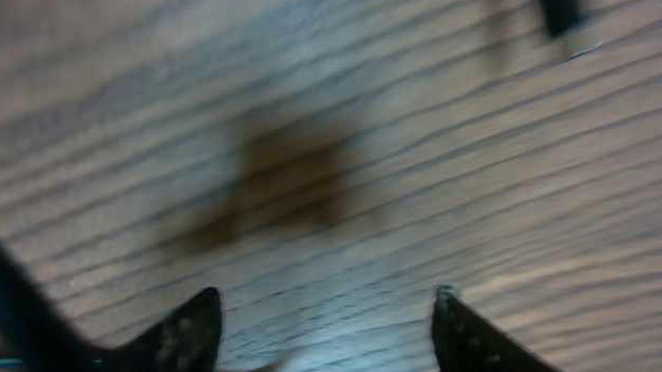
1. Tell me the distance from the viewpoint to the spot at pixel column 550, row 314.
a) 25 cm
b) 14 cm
b)
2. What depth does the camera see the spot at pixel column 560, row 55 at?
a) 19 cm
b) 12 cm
b)
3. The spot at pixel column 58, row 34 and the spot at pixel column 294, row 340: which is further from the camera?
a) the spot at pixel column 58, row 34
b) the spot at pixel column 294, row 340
b)
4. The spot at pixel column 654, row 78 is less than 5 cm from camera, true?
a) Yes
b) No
b)
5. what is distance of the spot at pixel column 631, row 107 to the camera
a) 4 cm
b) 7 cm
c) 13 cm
c)
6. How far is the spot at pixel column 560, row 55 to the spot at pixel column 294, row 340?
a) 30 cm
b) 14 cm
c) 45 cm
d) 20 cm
b)
